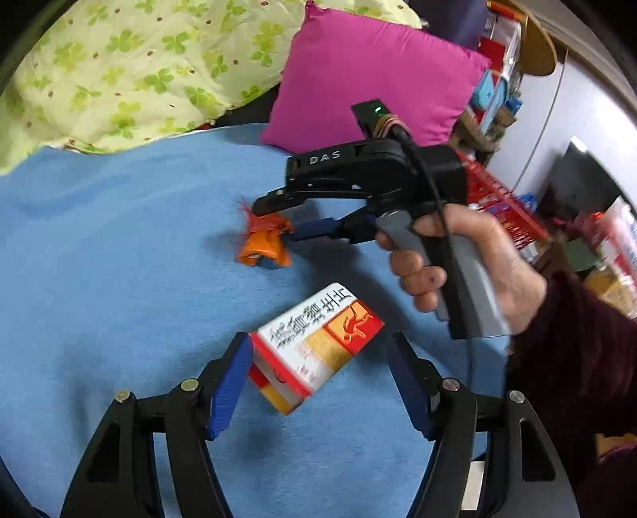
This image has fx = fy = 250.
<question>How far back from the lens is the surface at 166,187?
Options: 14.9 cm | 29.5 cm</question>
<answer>29.5 cm</answer>
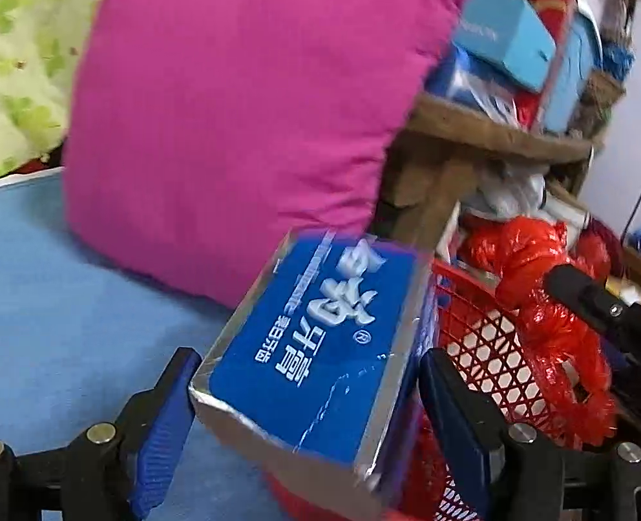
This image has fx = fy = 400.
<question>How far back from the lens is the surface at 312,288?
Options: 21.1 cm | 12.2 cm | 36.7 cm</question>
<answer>12.2 cm</answer>
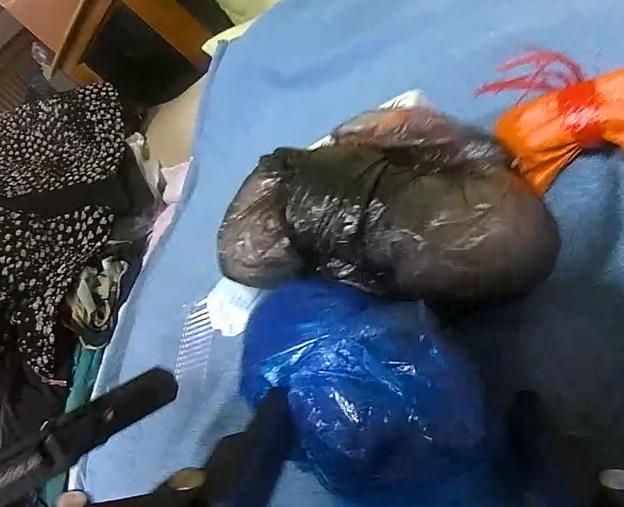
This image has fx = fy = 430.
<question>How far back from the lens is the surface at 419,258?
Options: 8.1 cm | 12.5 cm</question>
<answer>12.5 cm</answer>
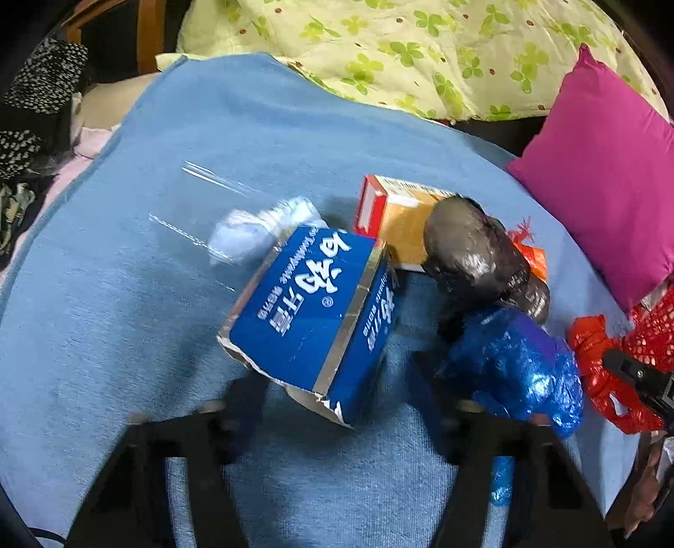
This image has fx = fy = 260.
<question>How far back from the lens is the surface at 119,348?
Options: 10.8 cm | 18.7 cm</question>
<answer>10.8 cm</answer>
